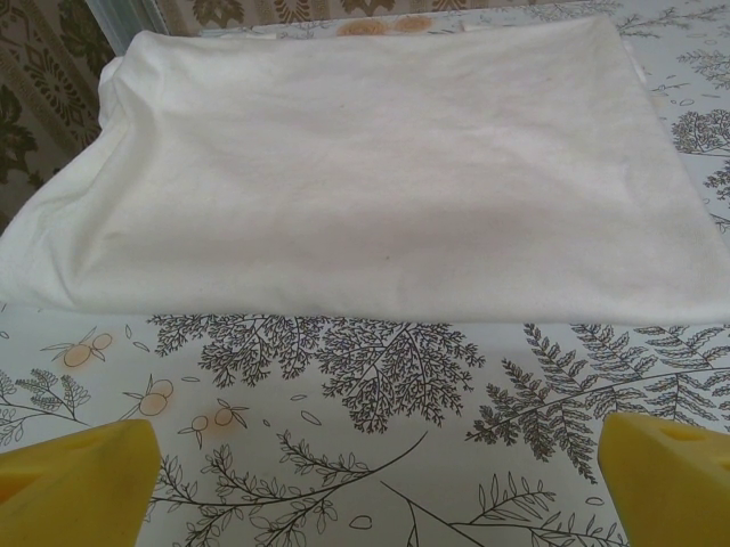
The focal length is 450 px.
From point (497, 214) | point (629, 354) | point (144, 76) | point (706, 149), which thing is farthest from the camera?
point (144, 76)

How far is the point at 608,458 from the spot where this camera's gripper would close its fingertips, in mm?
48

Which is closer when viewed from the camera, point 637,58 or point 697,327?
point 697,327

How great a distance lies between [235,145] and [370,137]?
7.5cm

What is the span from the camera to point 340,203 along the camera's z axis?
20.8 centimetres

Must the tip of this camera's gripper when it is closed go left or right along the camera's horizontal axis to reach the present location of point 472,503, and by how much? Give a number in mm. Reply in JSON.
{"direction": "right", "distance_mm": 31}

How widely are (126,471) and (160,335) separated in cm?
11.8

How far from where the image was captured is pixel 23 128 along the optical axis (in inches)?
12.52

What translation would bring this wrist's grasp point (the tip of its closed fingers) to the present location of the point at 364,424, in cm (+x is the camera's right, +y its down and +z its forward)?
(-0.3, 1.9, 6.3)

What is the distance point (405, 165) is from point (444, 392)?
0.111 meters

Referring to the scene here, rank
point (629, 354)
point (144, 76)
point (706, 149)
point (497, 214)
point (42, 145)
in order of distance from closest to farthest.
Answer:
point (629, 354)
point (497, 214)
point (706, 149)
point (144, 76)
point (42, 145)

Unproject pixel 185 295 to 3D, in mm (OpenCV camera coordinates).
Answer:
(-78, 9, 187)

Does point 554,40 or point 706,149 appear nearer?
point 706,149

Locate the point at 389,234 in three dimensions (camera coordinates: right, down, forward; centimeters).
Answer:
(0.9, -1.7, 19.2)

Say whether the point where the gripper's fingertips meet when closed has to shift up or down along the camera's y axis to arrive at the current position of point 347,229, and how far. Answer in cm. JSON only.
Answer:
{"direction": "up", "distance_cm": 5.4}

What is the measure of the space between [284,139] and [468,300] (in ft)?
0.453

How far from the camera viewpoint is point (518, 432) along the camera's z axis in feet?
0.490

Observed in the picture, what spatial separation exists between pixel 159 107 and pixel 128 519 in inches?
9.79

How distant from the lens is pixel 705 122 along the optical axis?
236mm

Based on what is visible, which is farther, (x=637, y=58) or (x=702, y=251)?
(x=637, y=58)

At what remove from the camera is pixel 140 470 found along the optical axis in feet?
0.289

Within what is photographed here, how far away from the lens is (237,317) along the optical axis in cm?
19.3

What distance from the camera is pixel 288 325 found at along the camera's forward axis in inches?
7.38

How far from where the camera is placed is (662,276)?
0.535 feet

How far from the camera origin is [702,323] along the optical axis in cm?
15.6

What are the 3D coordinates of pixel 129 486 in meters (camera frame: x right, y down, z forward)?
(-0.046, 0.041, 0.085)

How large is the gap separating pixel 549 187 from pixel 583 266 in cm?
4.3
